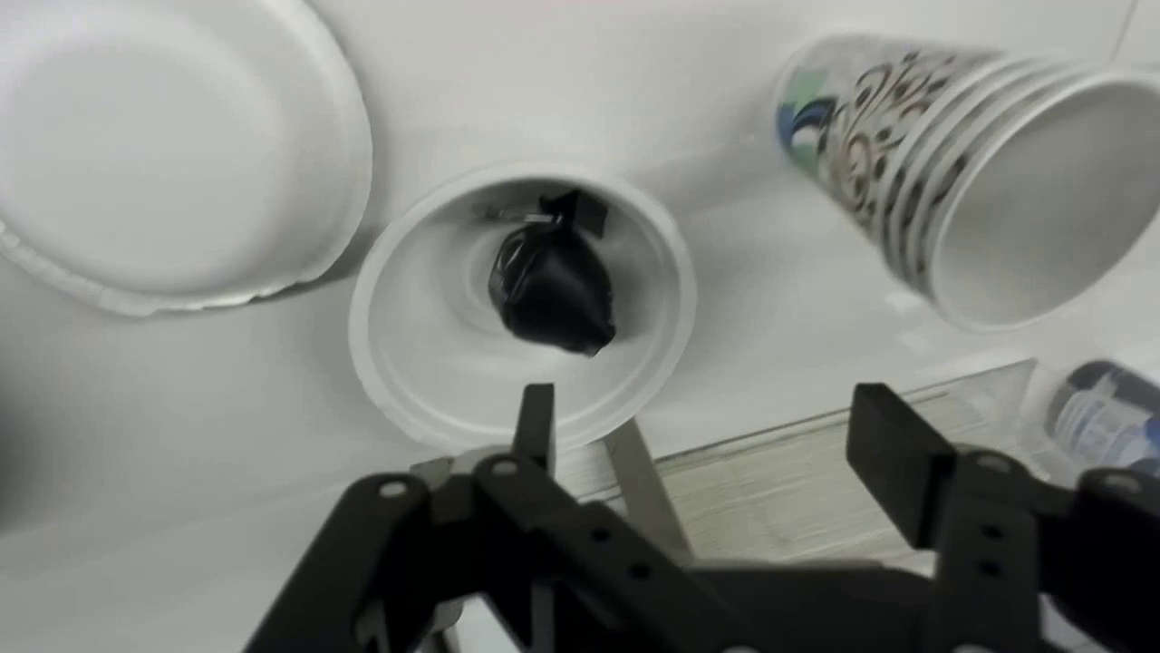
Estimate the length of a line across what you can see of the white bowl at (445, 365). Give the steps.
Real size ≈ 15.6 cm
Opposite edges: (352, 309), (695, 303)
Size in pixels = √((695 - 352)² + (309 - 303)²) = 343 px
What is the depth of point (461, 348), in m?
0.344
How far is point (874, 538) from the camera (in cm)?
40.1
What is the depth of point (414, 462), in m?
0.389
